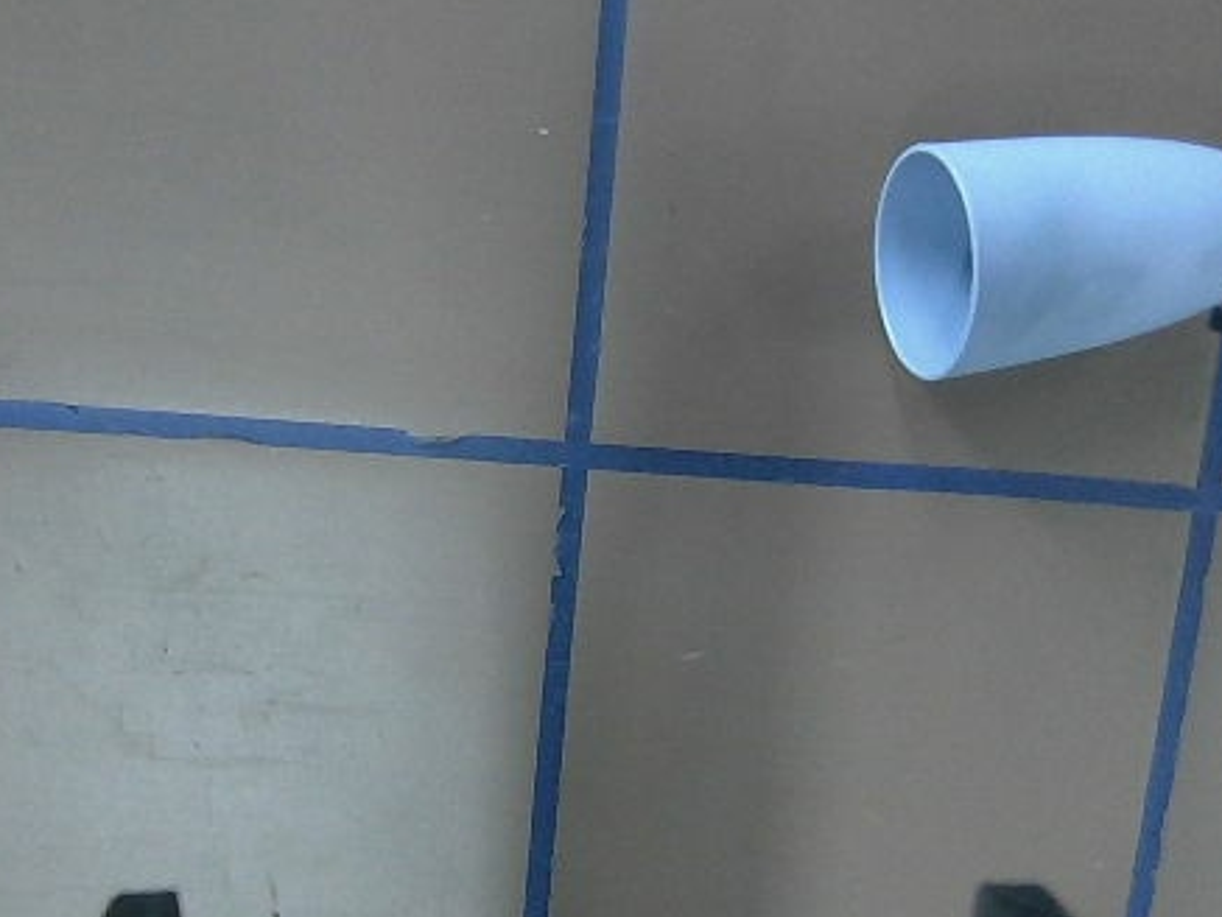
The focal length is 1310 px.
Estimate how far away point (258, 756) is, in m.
0.502
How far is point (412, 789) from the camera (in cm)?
50.4
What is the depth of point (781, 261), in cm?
47.2
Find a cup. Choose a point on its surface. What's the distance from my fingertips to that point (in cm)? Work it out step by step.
Where the fingertips would meet: at (575, 916), depth: about 15.9 cm
Cup: at (1022, 247), depth: about 39.9 cm
Ahead = object depth - fingertip depth = 39.9 - 15.9 = 24.0 cm
Right of the fingertips: about 15.4 cm
Down from the fingertips: about -14.6 cm
Straight-line distance = sqrt(ahead^2 + right^2 + down^2) = sqrt(24.0^2 + 15.4^2 + (-14.6)^2) = 32.0 cm
